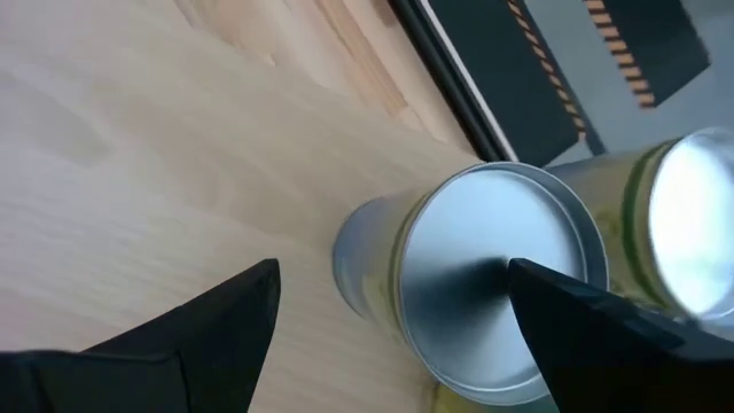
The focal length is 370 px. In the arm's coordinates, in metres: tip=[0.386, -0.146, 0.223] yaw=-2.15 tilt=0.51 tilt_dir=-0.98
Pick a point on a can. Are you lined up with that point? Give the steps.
Can: at (429, 240)
Going straight down, the gripper lands at: (400, 271)
Offset right in the image ≈ 0.008 m
Offset up in the image ≈ 0.009 m
Image right, in the arm's axes = (cos(yaw), sin(yaw)) = (cos(-2.15), sin(-2.15)) = (-0.547, -0.837)
Image up, in the arm's axes = (-sin(yaw), cos(yaw)) = (0.837, -0.547)
Move = offset right · image right + offset up · image up = 0.008 · (-0.547, -0.837) + 0.009 · (0.837, -0.547) = (0.003, -0.012) m
Goal = tip + move = (0.386, -0.146) + (0.003, -0.012) = (0.389, -0.158) m
Length of the move = √(0.003² + (-0.012)²) = 0.012 m
Lined up (within 0.02 m)? 0.012 < 0.02, so yes
